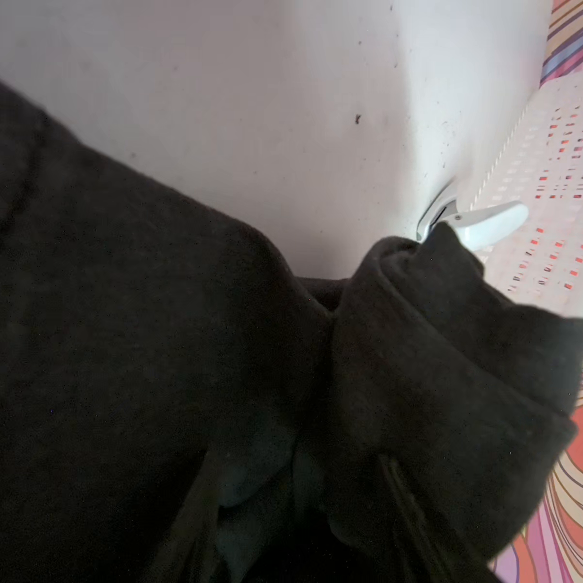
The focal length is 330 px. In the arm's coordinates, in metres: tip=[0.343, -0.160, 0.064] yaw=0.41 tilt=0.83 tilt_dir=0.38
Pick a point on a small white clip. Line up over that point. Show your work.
Small white clip: at (485, 225)
Where the gripper would land: (251, 431)
Offset right in the picture ≈ 0.192 m
Offset up in the picture ≈ 0.021 m
Picture right, in the arm's axes = (cos(yaw), sin(yaw)) = (cos(0.41), sin(0.41)) = (0.917, 0.399)
Picture up, in the arm's axes = (-sin(yaw), cos(yaw)) = (-0.399, 0.917)
Move = offset right * picture right + offset up * picture up = 0.192 * (0.917, 0.399) + 0.021 * (-0.399, 0.917) = (0.168, 0.096) m
New position = tip + move = (0.343, -0.160) + (0.168, 0.096) = (0.511, -0.064) m
Length of the move = sqrt(0.168^2 + 0.096^2) = 0.193 m
Already lined up (within 0.02 m)? 0.193 >= 0.02, so no
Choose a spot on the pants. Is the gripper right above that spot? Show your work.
Pants: at (81, 328)
Where the gripper would land: (251, 431)
Offset right in the picture ≈ -0.032 m
Offset up in the picture ≈ 0.049 m
Picture right, in the arm's axes = (cos(yaw), sin(yaw)) = (cos(0.41), sin(0.41)) = (0.917, 0.399)
Picture up, in the arm's axes = (-sin(yaw), cos(yaw)) = (-0.399, 0.917)
Move = offset right * picture right + offset up * picture up = -0.032 * (0.917, 0.399) + 0.049 * (-0.399, 0.917) = (-0.049, 0.032) m
New position = tip + move = (0.343, -0.160) + (-0.049, 0.032) = (0.294, -0.128) m
Length of the move = sqrt((-0.049)^2 + 0.032^2) = 0.059 m
Lined up (within 0.02 m)? 0.059 >= 0.02, so no
